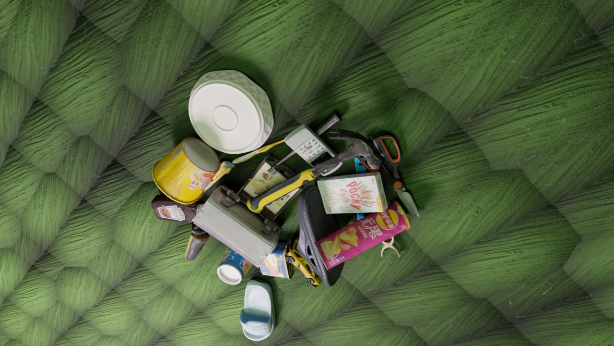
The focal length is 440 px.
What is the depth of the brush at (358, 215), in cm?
103.7
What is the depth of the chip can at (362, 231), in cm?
99.7
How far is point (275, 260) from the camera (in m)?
1.159
